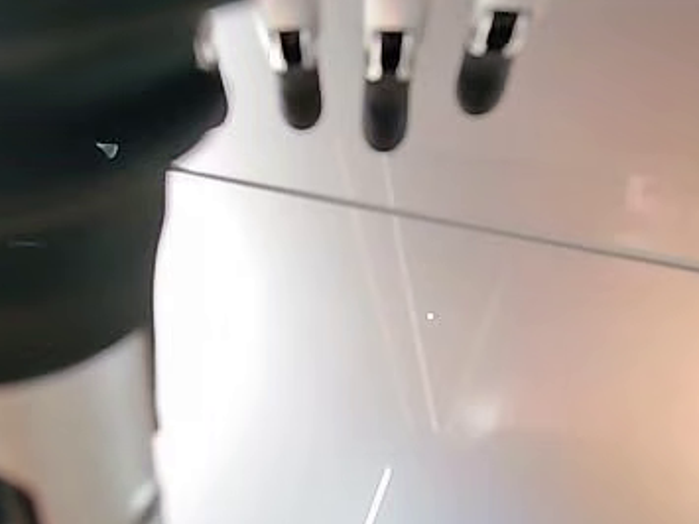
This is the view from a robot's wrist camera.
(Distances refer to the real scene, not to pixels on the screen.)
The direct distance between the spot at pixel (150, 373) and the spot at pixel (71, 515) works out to 2.0 centimeters.
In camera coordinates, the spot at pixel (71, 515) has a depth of 7.5 centimeters.
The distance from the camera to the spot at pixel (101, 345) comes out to 6.9 centimeters.
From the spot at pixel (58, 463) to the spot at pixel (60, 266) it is 2.6 centimeters.
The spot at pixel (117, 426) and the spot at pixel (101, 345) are 1.2 centimeters apart.
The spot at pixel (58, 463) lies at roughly 7.1 centimeters from the camera.
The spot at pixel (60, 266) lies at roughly 6.2 centimeters from the camera.
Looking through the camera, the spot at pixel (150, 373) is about 8.0 centimeters away.
